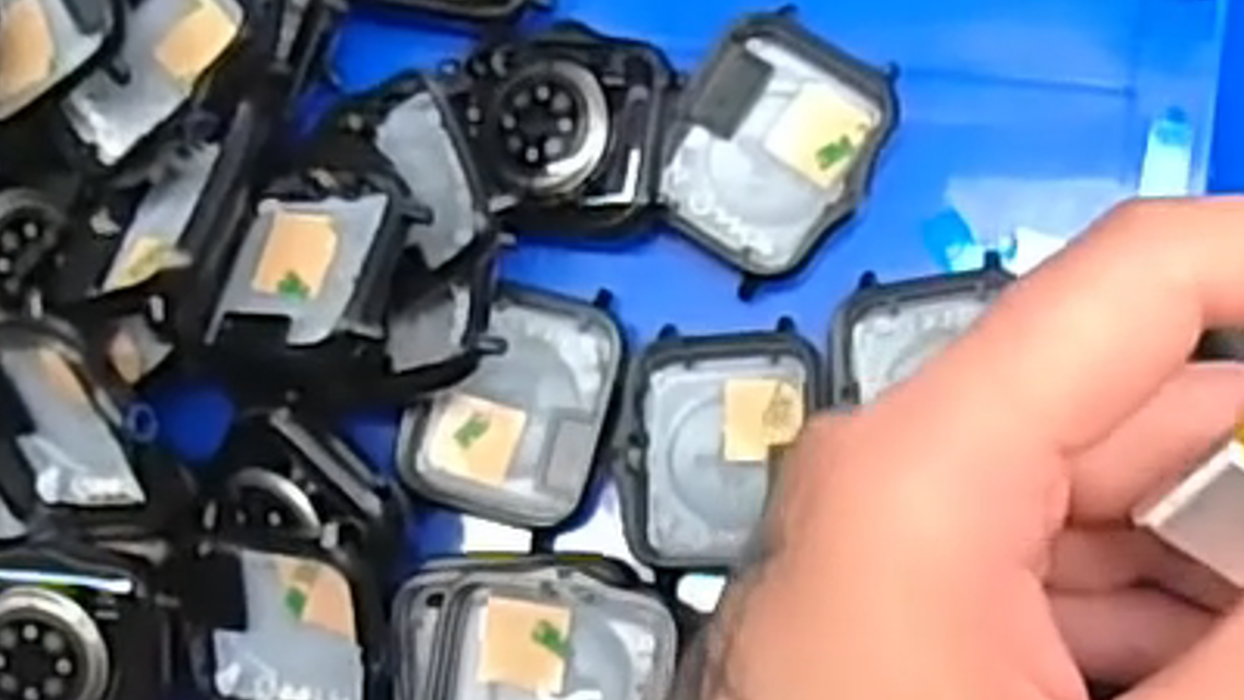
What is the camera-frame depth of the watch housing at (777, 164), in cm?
32.3
